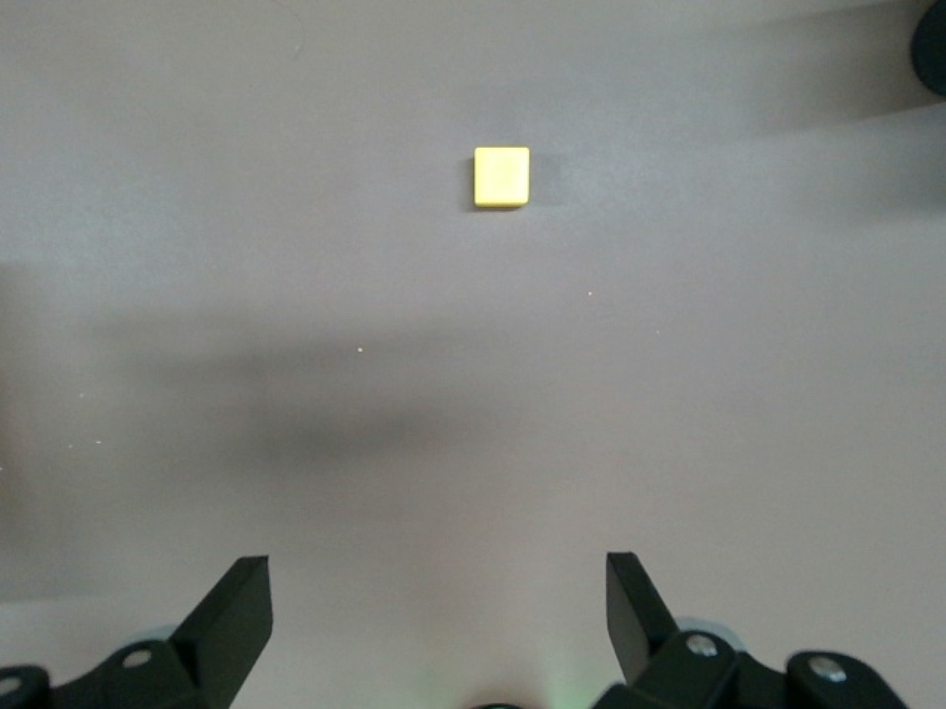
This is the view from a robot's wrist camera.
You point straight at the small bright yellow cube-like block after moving 1.4 inches right and 7.4 inches up.
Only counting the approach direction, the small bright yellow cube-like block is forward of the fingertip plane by 15.0 inches.
